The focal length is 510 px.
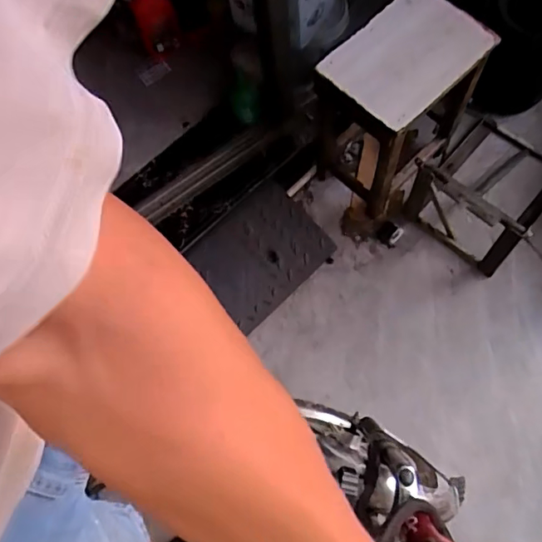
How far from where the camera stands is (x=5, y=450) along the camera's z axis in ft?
0.992

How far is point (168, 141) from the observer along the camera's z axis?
1.428 meters

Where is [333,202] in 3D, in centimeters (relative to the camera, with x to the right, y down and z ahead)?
(16.9, -18.5, 137.5)

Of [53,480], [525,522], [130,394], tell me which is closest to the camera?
[130,394]

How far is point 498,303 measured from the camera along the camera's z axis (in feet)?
4.114

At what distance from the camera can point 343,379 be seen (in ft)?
4.031

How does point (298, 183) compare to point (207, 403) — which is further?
point (298, 183)

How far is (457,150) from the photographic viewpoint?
136.4 centimetres

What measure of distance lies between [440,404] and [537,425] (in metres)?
0.210

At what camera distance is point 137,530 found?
739 mm

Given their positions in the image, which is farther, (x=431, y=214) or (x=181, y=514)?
(x=431, y=214)

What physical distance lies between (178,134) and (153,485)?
4.332 ft

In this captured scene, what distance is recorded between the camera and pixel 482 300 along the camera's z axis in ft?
4.124

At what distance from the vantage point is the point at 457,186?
109.9cm

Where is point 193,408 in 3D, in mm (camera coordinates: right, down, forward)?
(-29, 52, 196)

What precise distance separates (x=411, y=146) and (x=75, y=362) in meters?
1.356

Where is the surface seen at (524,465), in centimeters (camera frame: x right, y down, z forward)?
(55.7, 42.7, 112.8)

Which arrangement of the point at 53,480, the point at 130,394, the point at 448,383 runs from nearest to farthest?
the point at 130,394, the point at 53,480, the point at 448,383

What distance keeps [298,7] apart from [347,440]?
927 mm

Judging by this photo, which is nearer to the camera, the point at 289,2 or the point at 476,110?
the point at 289,2

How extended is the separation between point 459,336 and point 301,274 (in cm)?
41.3

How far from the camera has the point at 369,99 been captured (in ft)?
3.272

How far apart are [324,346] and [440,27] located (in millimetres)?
732
